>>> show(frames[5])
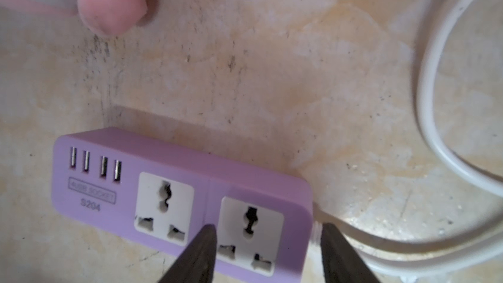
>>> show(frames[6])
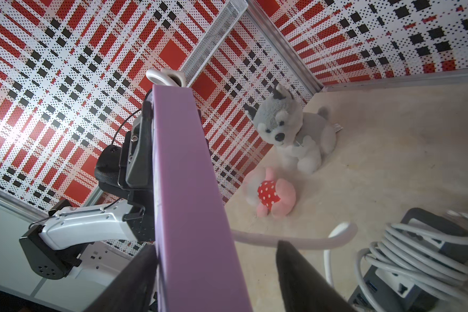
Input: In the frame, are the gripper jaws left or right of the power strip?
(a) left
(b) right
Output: (a)
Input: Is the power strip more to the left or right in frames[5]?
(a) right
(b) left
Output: (b)
